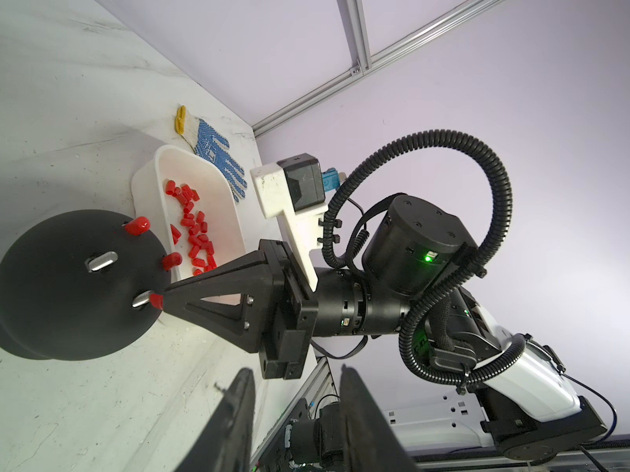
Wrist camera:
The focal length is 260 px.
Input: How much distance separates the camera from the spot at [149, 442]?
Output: 28.3 centimeters.
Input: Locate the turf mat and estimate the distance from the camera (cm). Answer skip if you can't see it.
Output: skip
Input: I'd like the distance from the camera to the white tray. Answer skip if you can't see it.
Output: 33.9 centimeters.
